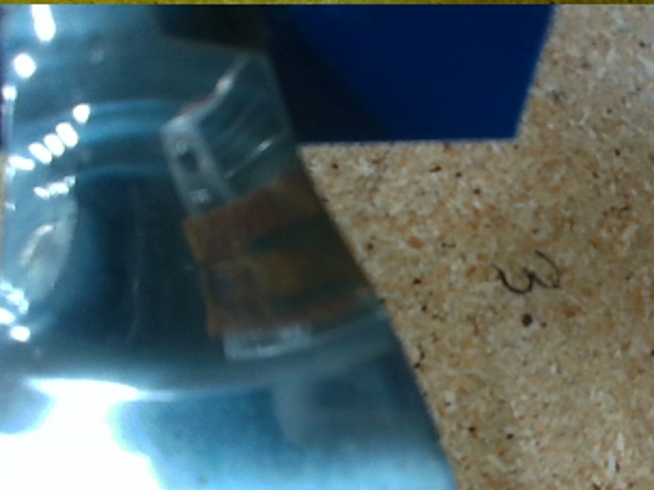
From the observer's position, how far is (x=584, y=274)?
0.331ft

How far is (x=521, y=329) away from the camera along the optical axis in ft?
0.334

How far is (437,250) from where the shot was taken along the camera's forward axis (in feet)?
0.345

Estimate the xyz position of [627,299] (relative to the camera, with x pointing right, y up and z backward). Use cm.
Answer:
(4.6, -0.8, -9.9)

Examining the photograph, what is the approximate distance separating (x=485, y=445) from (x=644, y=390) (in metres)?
0.025

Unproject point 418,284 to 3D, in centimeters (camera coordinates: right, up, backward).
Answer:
(1.5, -0.6, -10.5)

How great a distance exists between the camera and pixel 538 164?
0.338 ft

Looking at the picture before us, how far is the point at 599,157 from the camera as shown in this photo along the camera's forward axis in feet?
0.333

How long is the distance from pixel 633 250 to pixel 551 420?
1.13 inches

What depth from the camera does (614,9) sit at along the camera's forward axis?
103mm

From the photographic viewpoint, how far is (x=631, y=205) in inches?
3.94

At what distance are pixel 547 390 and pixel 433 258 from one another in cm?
2.6

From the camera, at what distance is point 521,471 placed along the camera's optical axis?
0.329 ft

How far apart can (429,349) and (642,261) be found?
3.5 centimetres

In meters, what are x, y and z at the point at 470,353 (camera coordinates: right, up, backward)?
(0.023, -0.017, -0.103)

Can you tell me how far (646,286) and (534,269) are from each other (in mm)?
16

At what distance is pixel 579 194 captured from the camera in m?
0.102

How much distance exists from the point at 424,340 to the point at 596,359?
26 mm
